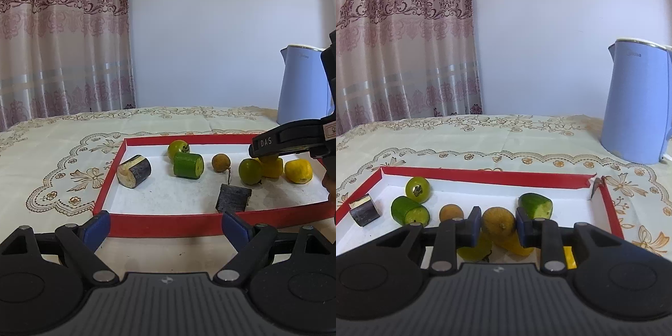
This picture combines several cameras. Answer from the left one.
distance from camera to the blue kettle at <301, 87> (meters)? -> 0.427
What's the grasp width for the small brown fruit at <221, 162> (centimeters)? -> 2.7
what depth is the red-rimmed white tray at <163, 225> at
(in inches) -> 7.3
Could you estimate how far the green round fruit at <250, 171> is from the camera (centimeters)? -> 25.5
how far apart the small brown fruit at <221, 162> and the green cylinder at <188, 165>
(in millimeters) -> 52
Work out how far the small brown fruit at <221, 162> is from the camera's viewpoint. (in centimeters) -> 29.3
